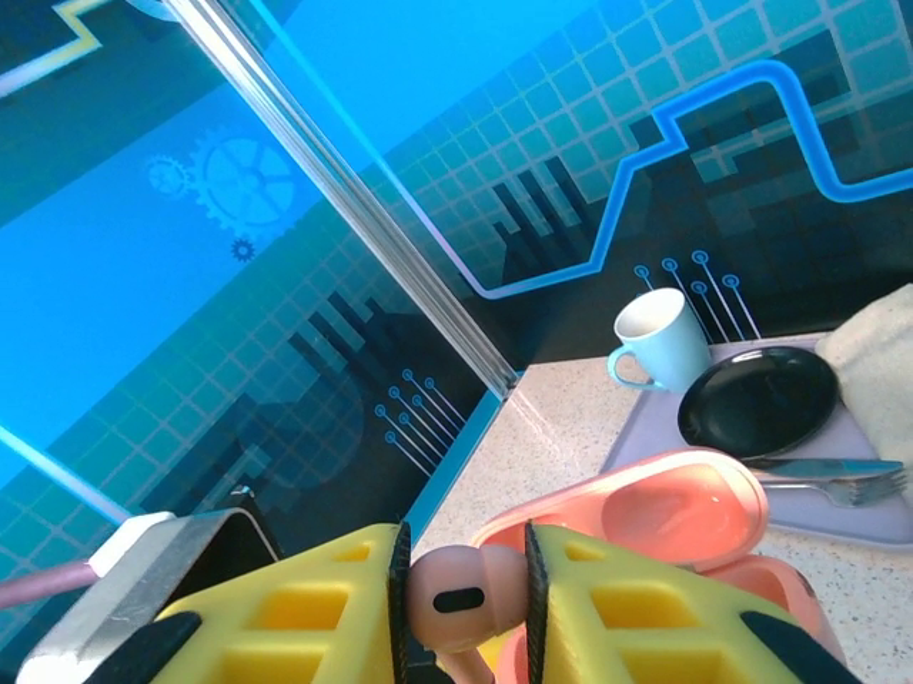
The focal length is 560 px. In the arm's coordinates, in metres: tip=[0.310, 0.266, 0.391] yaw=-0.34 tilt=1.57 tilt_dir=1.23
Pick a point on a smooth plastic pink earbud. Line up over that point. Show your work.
Smooth plastic pink earbud: pixel (467, 594)
Where the gripper would land: (466, 554)
Error right in the picture ≈ 0.002 m
Error up in the picture ≈ -0.011 m
Picture right, in the arm's axes = (cos(yaw), sin(yaw)) = (cos(-0.34), sin(-0.34)) = (0.943, -0.333)
Picture up, in the arm's axes = (-sin(yaw), cos(yaw)) = (0.333, 0.943)
Move = error right × picture right + error up × picture up = 0.002 × (0.943, -0.333) + (-0.011) × (0.333, 0.943) = (-0.002, -0.011) m
Target = tip + move = (0.310, 0.266) + (-0.002, -0.011) = (0.308, 0.255) m
Length of the move = √((-0.002)² + (-0.011)²) = 0.011 m
Already lined up (within 0.02 m)? 0.011 < 0.02, so yes
